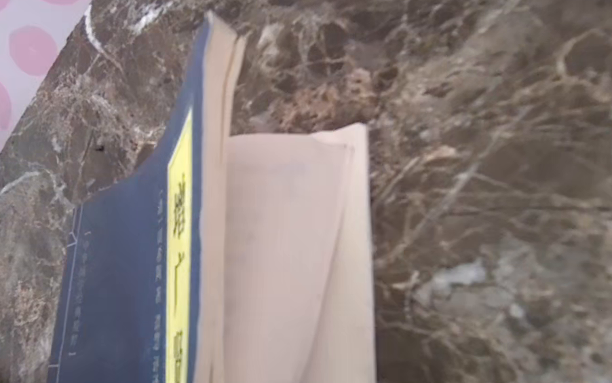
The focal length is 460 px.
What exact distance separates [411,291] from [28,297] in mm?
181

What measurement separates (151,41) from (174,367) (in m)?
0.163

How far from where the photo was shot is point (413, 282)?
0.404 ft

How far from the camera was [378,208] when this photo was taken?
135 millimetres

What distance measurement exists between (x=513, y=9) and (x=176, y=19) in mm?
139

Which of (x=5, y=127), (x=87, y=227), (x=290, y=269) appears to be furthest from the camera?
(x=5, y=127)

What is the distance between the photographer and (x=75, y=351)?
157 millimetres

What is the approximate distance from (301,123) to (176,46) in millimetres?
86

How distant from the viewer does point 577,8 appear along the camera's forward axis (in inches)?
5.27

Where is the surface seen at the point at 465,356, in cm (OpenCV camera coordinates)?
(3.5, 3.6, 11.1)

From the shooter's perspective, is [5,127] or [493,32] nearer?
[493,32]

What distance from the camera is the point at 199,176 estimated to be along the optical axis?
0.363 feet

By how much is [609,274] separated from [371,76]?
79 mm

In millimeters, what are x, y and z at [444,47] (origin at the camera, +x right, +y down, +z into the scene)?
(35, -36, 146)

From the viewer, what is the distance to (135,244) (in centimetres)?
15.7

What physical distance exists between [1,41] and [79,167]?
6.83 inches

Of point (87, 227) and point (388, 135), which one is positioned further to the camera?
point (87, 227)

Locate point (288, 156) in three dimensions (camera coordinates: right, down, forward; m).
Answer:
(-0.007, -0.009, 0.147)

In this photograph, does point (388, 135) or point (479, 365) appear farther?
point (388, 135)

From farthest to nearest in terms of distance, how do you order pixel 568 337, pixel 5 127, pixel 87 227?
pixel 5 127, pixel 87 227, pixel 568 337

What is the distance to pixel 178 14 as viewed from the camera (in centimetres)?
21.7

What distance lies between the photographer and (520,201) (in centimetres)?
12.1

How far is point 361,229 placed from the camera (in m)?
0.134
